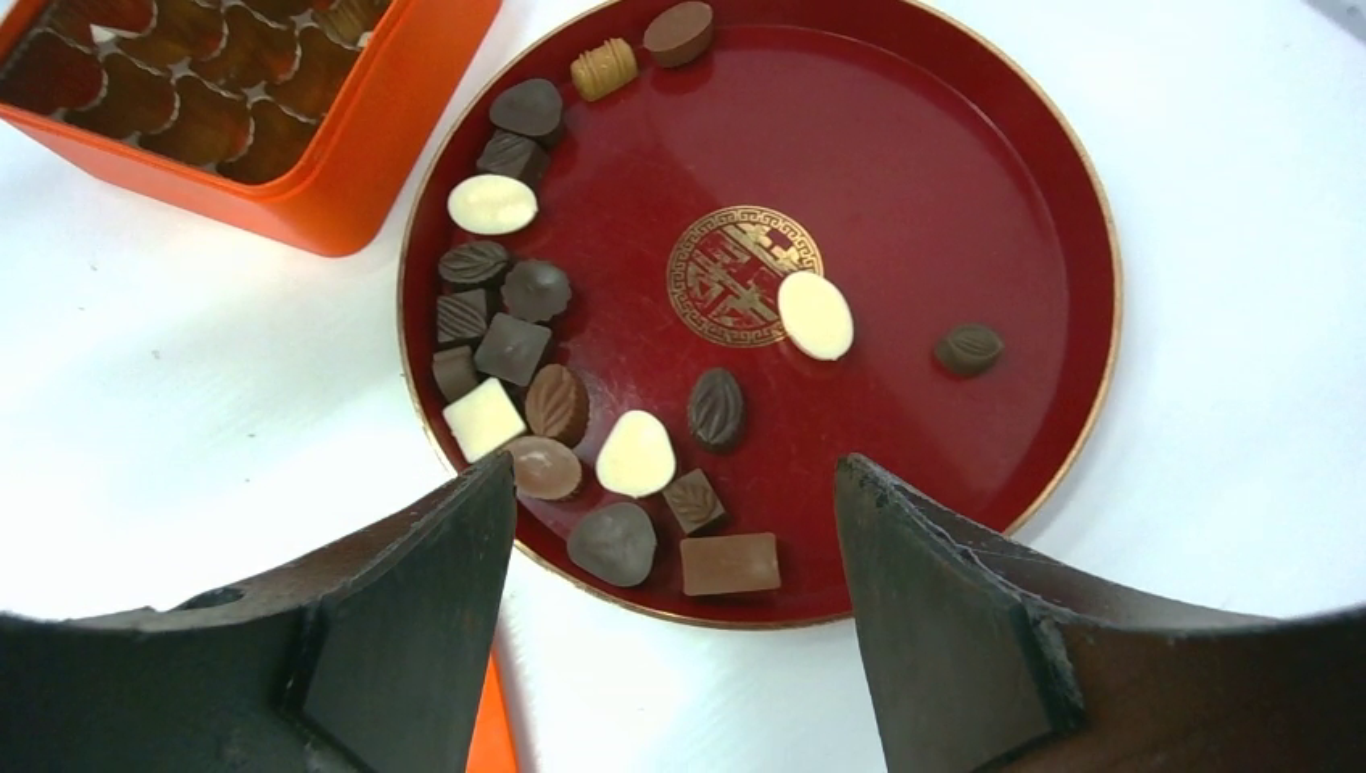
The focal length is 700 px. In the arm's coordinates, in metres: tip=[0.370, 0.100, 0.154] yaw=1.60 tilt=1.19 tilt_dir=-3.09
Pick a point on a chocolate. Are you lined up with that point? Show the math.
Chocolate: at (614, 540)
Going straight down, the gripper lands at: (695, 527)
Error right in the picture ~ -0.031 m
Error up in the picture ~ -0.005 m
Picture right, in the arm's axes = (cos(yaw), sin(yaw)) = (cos(1.60), sin(1.60)) = (-0.029, 1.000)
Picture up, in the arm's axes = (-sin(yaw), cos(yaw)) = (-1.000, -0.029)
Move = error right * picture right + error up * picture up = -0.031 * (-0.029, 1.000) + (-0.005) * (-1.000, -0.029) = (0.006, -0.031) m
Target = tip + move = (0.370, 0.100) + (0.006, -0.031) = (0.376, 0.069) m
Length of the move = sqrt(0.006**2 + (-0.031)**2) = 0.032 m
Lined up (within 0.02 m)? 0.032 >= 0.02, so no
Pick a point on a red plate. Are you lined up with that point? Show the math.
Red plate: at (851, 145)
Going straight down, the gripper lands at: (695, 527)
Error right in the picture ~ 0.075 m
Error up in the picture ~ 0.179 m
Picture right, in the arm's axes = (cos(yaw), sin(yaw)) = (cos(1.60), sin(1.60)) = (-0.029, 1.000)
Picture up, in the arm's axes = (-sin(yaw), cos(yaw)) = (-1.000, -0.029)
Move = error right * picture right + error up * picture up = 0.075 * (-0.029, 1.000) + 0.179 * (-1.000, -0.029) = (-0.181, 0.070) m
Target = tip + move = (0.370, 0.100) + (-0.181, 0.070) = (0.189, 0.170) m
Length of the move = sqrt((-0.181)**2 + 0.070**2) = 0.194 m
Lined up (within 0.02 m)? 0.194 >= 0.02, so no
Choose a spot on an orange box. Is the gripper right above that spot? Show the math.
Orange box: at (319, 208)
Going straight down, the gripper lands at: (695, 527)
Error right in the picture ~ -0.164 m
Error up in the picture ~ 0.138 m
Picture right, in the arm's axes = (cos(yaw), sin(yaw)) = (cos(1.60), sin(1.60)) = (-0.029, 1.000)
Picture up, in the arm's axes = (-sin(yaw), cos(yaw)) = (-1.000, -0.029)
Move = error right * picture right + error up * picture up = -0.164 * (-0.029, 1.000) + 0.138 * (-1.000, -0.029) = (-0.133, -0.168) m
Target = tip + move = (0.370, 0.100) + (-0.133, -0.168) = (0.237, -0.068) m
Length of the move = sqrt((-0.133)**2 + (-0.168)**2) = 0.214 m
Lined up (within 0.02 m)? 0.214 >= 0.02, so no
